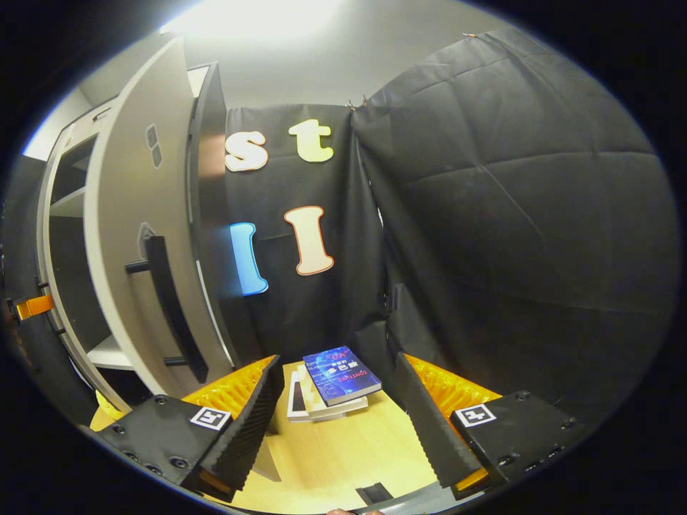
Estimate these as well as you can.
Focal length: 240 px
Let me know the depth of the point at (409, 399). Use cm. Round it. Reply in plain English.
From the lens, the point at (409, 399) is about 10 cm away.
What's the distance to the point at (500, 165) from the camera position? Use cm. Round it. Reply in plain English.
The distance from the camera to the point at (500, 165) is 43 cm.
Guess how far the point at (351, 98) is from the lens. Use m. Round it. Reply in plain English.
Seen from the camera, the point at (351, 98) lies at a depth of 1.07 m.
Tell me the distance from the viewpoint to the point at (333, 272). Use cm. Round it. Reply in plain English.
Measured from the camera, the point at (333, 272) is 99 cm away.
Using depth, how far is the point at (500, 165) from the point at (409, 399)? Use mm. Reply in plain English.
The distance of the point at (500, 165) from the point at (409, 399) is about 598 mm.
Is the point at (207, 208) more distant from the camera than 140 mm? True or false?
true
